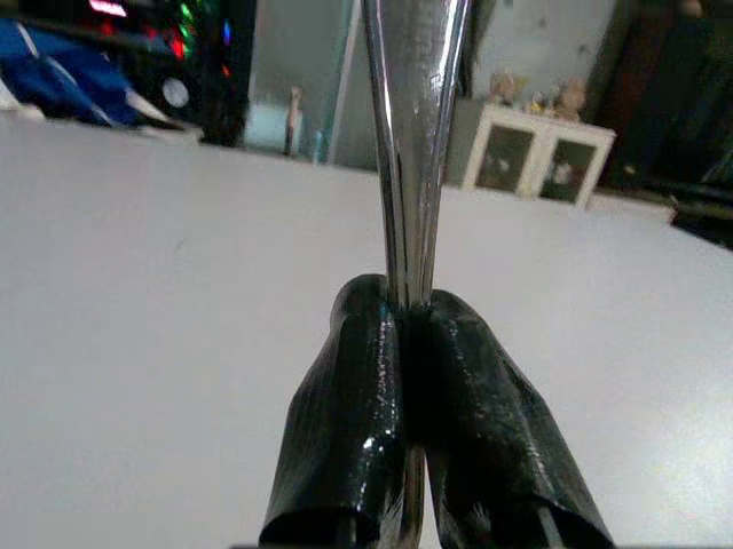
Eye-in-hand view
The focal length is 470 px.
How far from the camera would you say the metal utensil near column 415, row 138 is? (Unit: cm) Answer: 7.9 centimeters
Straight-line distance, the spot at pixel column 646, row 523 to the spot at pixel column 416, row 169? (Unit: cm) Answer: 20.0 centimeters
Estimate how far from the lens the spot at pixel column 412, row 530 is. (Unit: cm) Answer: 7.7 centimeters
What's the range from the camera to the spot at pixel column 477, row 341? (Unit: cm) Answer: 7.2 centimeters
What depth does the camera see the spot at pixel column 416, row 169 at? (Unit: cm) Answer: 7.9 centimeters
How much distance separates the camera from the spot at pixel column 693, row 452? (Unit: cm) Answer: 23.9 centimeters
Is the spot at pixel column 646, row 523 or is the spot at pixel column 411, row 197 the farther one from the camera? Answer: The spot at pixel column 646, row 523
